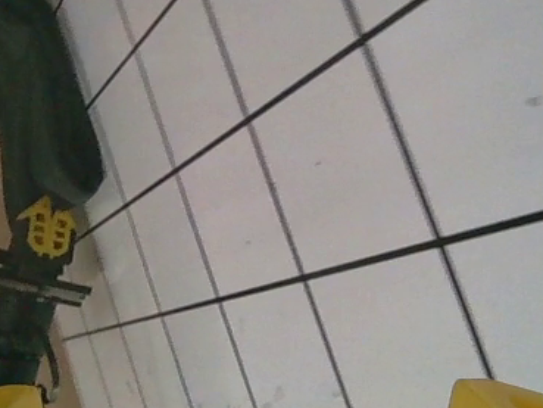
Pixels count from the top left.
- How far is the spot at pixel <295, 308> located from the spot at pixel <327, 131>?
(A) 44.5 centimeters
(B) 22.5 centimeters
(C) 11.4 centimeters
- (C)
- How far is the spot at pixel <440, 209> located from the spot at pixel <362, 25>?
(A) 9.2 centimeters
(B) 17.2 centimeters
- (A)
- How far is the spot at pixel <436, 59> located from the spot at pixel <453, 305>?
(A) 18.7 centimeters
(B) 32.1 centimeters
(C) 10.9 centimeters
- (C)
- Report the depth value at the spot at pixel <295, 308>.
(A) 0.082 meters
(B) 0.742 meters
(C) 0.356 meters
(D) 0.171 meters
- (C)
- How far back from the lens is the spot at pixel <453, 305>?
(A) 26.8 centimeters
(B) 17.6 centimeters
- (A)
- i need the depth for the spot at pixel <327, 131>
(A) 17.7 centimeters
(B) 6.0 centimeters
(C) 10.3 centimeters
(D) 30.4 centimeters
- (D)
